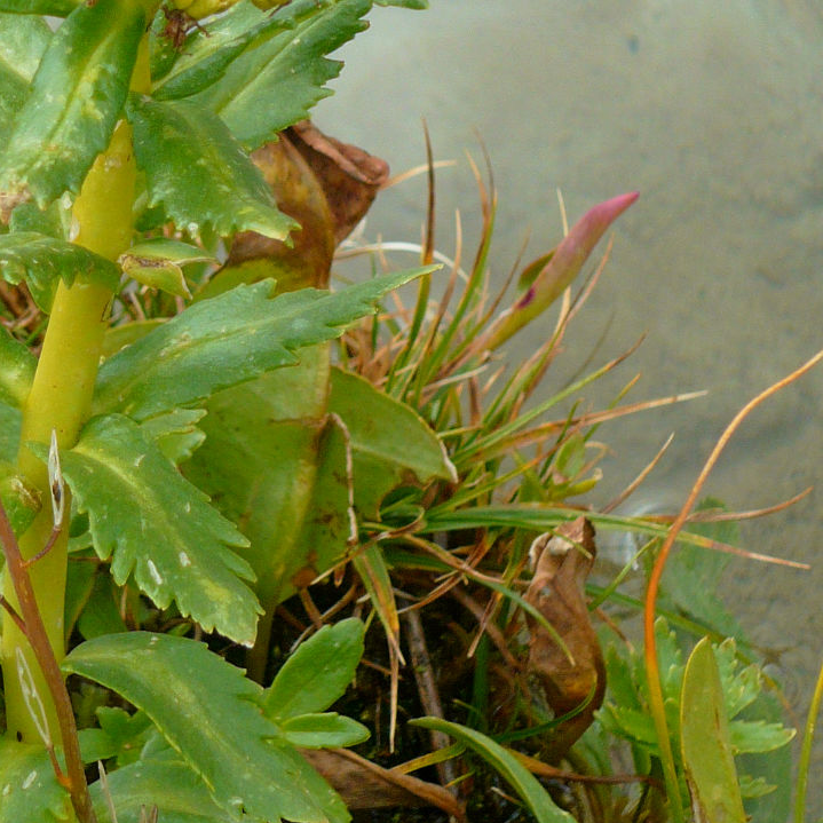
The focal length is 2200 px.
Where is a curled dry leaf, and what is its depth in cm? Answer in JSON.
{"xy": [564, 630], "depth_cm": 23.6}
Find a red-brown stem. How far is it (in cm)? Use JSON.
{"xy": [17, 584], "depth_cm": 16.8}
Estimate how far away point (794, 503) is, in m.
0.300
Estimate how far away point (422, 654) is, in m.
0.252
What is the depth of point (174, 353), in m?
0.189
